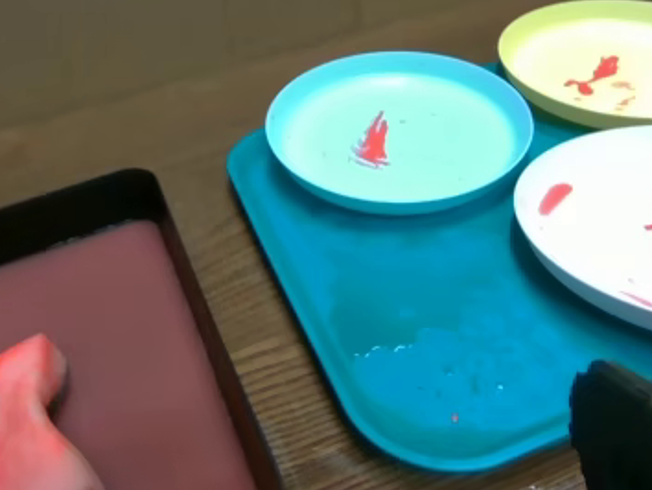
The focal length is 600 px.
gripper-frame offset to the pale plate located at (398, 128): 3.3 in to the right, 3.6 in down and 13.5 in forward
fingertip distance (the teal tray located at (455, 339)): 8.8 in
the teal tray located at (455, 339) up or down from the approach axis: down
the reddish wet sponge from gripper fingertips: 7.7 in
